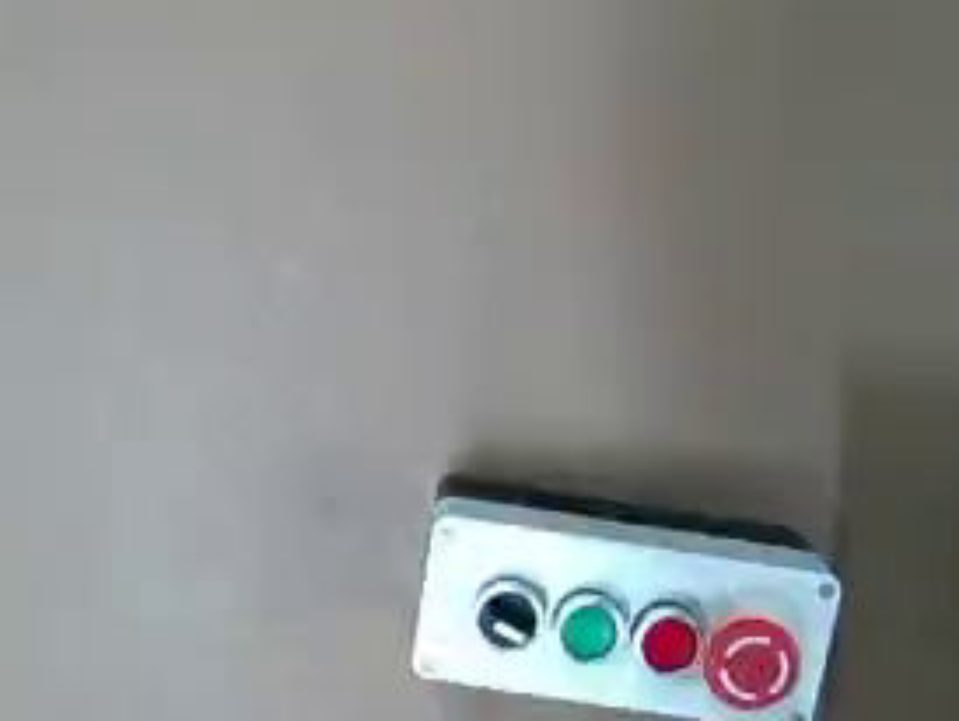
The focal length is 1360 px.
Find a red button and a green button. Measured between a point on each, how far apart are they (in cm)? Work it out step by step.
Red button: at (754, 656), depth ≈ 54.2 cm
Green button: at (593, 628), depth ≈ 55.2 cm
Difference in the image plane ≈ 6.4 cm
Depth difference = 55.2 - 54.2 = 1.0 cm
Distance = √(difference in the image plane² + depth difference²) = √(6.4² + 1.0²) = 6.5 cm
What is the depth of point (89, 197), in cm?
59.5
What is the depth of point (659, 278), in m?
0.600
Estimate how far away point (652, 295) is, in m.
0.602
